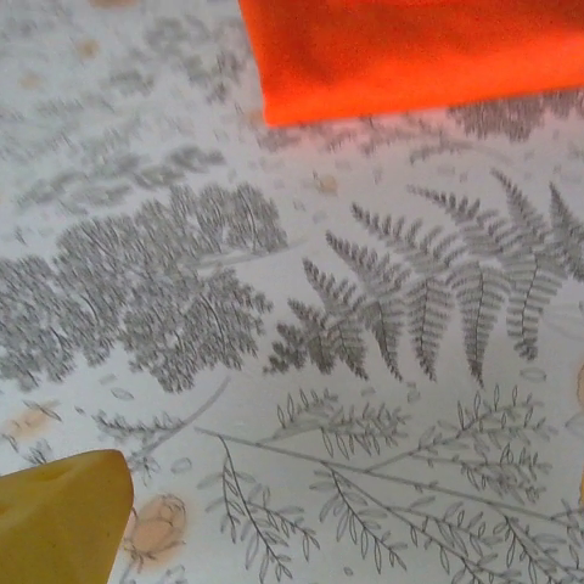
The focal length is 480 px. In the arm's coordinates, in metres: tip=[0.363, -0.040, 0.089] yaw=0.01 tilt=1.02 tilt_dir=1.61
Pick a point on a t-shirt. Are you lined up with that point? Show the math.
T-shirt: at (470, 50)
Where the gripper would land, going straight down: (367, 524)
Offset right in the picture ≈ 0.061 m
Offset up in the picture ≈ 0.209 m
Picture right, in the arm's axes = (cos(yaw), sin(yaw)) = (cos(0.01), sin(0.01)) = (1.000, 0.010)
Picture up, in the arm's axes = (-sin(yaw), cos(yaw)) = (-0.010, 1.000)
Move = offset right * picture right + offset up * picture up = 0.061 * (1.000, 0.010) + 0.209 * (-0.010, 1.000) = (0.059, 0.210) m
New position = tip + move = (0.363, -0.040) + (0.059, 0.210) = (0.422, 0.170) m
Length of the move = sqrt(0.059^2 + 0.210^2) = 0.218 m
Lined up (within 0.02 m)? 0.218 >= 0.02, so no
